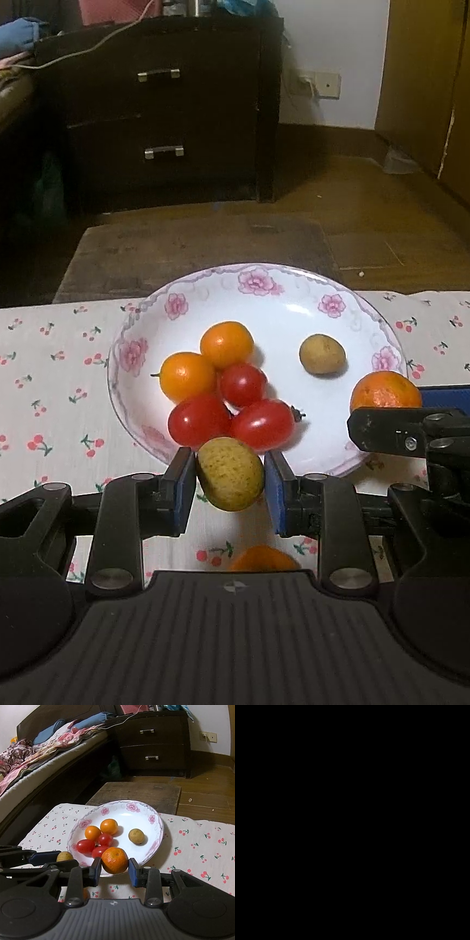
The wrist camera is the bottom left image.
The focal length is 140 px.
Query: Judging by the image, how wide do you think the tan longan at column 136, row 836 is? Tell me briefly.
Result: Approximately 31 millimeters.
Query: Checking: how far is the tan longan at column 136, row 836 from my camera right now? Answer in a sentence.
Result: That's 234 millimeters.
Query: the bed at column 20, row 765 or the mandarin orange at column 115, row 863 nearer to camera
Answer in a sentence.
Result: Pretty sure it's the mandarin orange.
